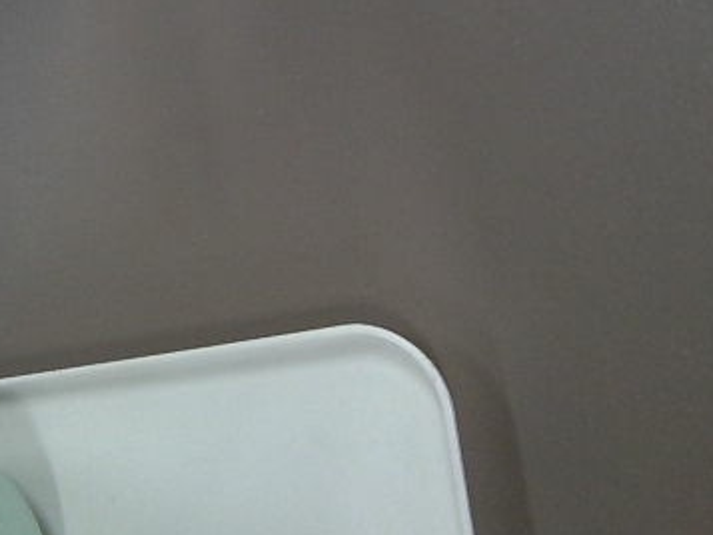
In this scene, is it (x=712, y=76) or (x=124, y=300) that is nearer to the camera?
(x=712, y=76)

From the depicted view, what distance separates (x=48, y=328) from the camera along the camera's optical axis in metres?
0.401

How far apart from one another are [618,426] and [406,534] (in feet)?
0.271

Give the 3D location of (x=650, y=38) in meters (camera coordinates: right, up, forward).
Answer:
(0.097, 0.076, 0.308)

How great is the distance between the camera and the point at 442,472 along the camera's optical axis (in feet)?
1.082

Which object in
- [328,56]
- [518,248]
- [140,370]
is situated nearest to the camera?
[518,248]

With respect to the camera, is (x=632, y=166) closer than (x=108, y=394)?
Yes

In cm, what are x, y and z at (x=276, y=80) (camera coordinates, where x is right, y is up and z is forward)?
(-3.2, 7.4, 36.0)

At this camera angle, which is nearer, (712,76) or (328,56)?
(712,76)

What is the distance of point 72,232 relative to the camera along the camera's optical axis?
39.7 cm

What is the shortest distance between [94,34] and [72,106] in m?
0.033

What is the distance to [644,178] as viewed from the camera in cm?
30.8

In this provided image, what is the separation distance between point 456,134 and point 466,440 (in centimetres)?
10.7

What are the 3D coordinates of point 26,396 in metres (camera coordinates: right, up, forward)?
(-0.144, -0.056, 0.401)

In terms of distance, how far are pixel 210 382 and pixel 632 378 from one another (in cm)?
15.7

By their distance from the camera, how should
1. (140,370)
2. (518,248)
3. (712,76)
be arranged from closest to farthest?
(712,76)
(518,248)
(140,370)

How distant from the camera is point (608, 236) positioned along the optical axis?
312 mm

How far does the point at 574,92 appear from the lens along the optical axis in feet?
1.039

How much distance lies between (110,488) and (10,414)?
0.199 feet

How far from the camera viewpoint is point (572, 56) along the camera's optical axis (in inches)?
12.49

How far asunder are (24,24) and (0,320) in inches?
5.37

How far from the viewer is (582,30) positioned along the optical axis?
1.036ft

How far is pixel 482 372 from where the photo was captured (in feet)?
1.075
